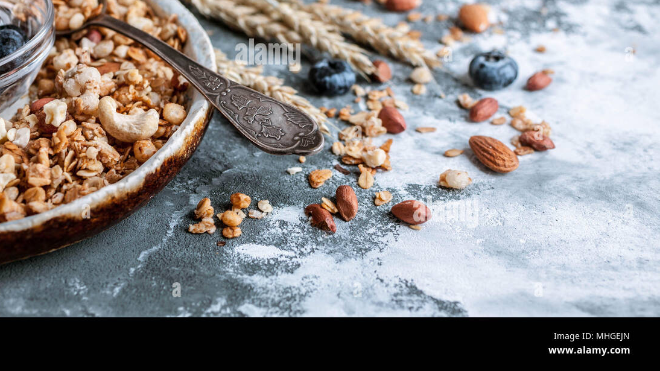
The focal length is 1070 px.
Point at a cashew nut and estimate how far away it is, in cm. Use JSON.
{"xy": [126, 122], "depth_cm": 41.5}
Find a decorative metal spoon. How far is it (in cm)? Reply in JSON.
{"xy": [215, 88], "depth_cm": 42.5}
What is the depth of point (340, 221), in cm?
41.7
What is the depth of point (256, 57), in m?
0.504
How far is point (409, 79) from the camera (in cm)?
49.0
